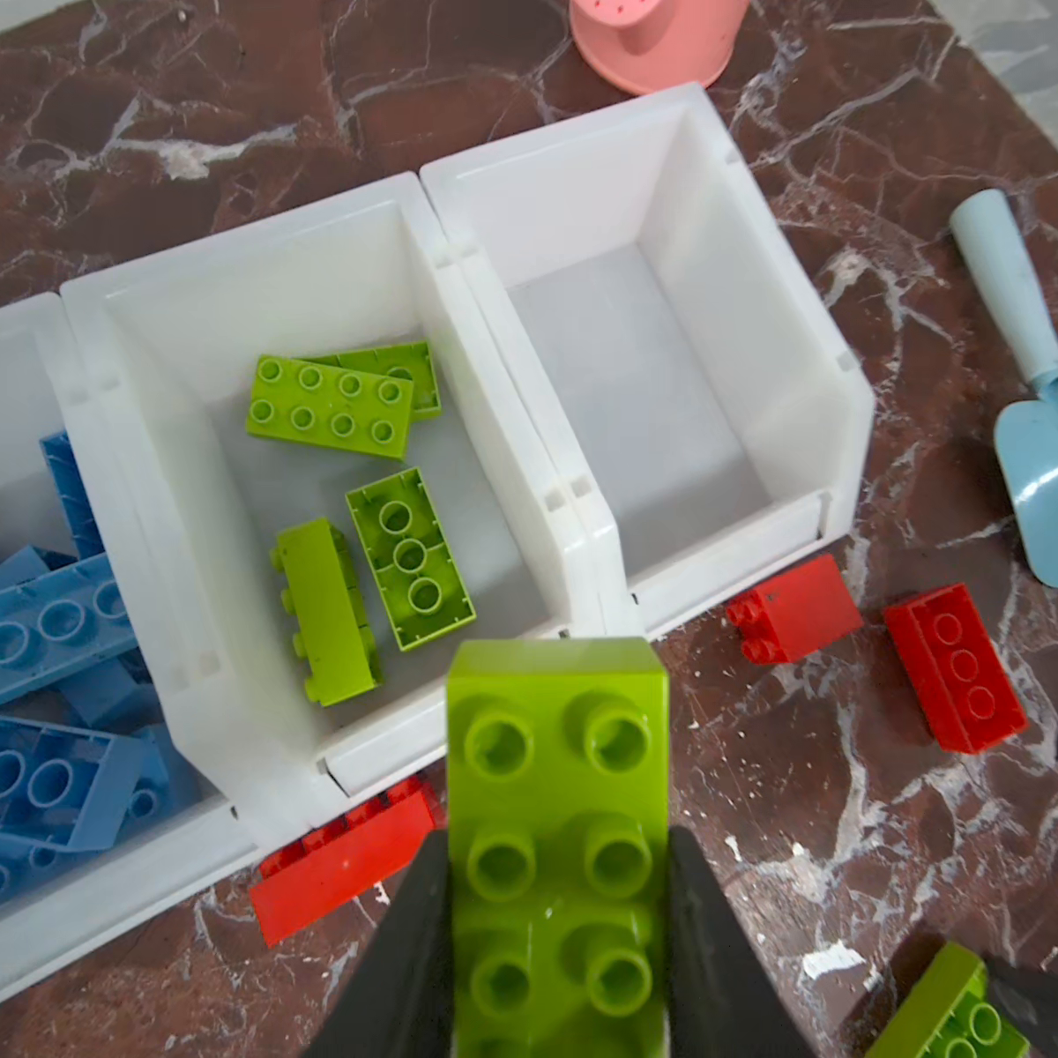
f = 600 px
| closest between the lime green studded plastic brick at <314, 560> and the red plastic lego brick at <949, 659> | lime green studded plastic brick |
